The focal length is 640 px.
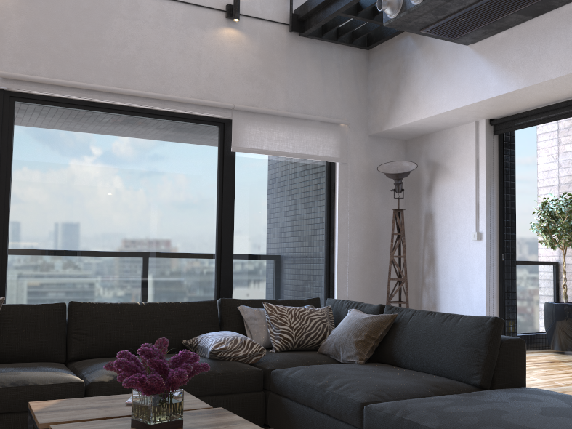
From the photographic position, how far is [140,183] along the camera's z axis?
15.4 feet

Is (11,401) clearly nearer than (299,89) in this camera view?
Yes

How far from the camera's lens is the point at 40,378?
3172 mm

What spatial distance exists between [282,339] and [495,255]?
1803 mm

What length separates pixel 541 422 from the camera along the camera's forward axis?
2.28 metres

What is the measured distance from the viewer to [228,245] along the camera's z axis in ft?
16.2

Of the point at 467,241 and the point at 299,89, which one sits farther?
the point at 299,89

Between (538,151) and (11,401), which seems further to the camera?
(538,151)

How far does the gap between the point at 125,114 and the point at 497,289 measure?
118 inches

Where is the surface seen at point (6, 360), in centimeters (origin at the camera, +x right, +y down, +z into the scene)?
(-157, 82, 367)

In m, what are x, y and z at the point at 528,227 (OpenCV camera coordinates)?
(15.64, 0.87, 41.12)

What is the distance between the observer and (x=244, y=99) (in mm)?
5020

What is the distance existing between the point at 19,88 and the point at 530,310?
20.3 feet

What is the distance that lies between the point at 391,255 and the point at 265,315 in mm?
1453

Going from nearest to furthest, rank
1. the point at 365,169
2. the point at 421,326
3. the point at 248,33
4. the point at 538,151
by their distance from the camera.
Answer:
the point at 421,326
the point at 248,33
the point at 365,169
the point at 538,151

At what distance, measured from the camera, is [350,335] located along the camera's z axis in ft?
12.5

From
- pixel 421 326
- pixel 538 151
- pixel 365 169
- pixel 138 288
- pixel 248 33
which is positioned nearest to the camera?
pixel 421 326

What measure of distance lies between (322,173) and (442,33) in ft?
5.34

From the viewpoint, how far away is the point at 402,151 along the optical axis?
18.6 ft

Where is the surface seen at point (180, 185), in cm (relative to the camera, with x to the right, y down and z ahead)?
(-78, -22, 483)

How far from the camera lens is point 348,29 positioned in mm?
5215

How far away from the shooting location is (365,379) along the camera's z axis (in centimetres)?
311

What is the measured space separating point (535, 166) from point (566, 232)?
36375 mm
